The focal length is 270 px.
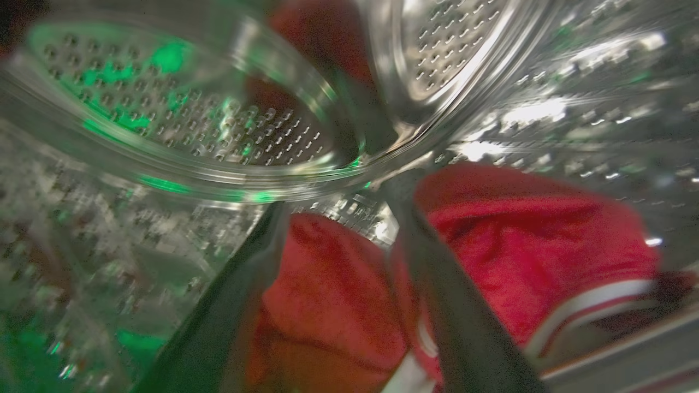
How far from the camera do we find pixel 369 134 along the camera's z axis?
1.174 feet

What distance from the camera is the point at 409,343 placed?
16.4cm

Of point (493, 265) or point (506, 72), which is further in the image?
point (506, 72)

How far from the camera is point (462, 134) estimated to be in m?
0.346

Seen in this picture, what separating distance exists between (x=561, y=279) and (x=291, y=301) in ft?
0.568

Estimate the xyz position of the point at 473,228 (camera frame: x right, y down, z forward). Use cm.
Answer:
(8.8, 2.7, 18.8)

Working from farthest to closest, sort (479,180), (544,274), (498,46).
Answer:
(498,46), (479,180), (544,274)

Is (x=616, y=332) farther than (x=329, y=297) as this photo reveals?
No

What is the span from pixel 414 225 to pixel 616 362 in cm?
12.8

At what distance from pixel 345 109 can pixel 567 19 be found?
0.250m

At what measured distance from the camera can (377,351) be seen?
16.3cm

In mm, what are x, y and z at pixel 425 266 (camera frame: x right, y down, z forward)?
(22, 22, 76)

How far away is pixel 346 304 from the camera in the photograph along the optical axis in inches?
7.23

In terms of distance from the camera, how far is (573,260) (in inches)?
6.32

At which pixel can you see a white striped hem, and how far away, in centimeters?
(598, 297), 14.5 centimeters

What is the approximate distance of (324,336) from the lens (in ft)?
0.562

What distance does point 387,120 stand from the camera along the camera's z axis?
34.6cm

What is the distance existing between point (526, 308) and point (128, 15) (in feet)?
1.183
